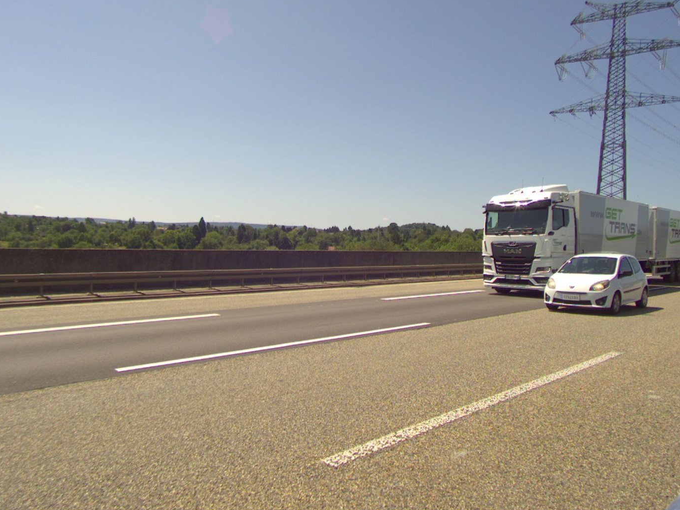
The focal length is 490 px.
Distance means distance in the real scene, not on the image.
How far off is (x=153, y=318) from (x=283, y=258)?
9959mm

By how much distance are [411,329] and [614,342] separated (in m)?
3.28

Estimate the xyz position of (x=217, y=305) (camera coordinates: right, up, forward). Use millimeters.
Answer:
(-3320, -1305, 13117)

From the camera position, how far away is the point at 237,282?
18.5 metres

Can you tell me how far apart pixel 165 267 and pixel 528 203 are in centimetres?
1250

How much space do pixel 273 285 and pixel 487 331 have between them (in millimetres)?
10594

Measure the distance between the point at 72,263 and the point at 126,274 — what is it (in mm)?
1720

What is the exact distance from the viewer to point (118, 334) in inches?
327

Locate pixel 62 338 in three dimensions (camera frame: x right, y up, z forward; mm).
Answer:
(-4588, -1333, 7831)

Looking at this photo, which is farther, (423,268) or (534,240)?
(423,268)

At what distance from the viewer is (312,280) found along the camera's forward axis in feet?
69.2

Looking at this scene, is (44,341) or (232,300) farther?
(232,300)

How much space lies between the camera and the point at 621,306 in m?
14.1

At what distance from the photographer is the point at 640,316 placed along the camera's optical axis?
1195 cm

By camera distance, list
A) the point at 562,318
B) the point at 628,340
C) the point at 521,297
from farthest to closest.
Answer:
1. the point at 521,297
2. the point at 562,318
3. the point at 628,340

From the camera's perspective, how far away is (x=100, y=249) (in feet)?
49.4

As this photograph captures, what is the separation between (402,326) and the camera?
10257mm

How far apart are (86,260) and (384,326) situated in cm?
997

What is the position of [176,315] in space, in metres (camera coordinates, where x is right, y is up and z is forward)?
(-3.78, -1.34, 11.14)

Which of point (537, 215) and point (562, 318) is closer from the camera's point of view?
point (562, 318)

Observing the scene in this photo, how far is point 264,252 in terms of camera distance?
19.4 meters

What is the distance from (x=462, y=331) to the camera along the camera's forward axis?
9.33 metres

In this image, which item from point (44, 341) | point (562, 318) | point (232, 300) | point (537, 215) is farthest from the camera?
point (537, 215)
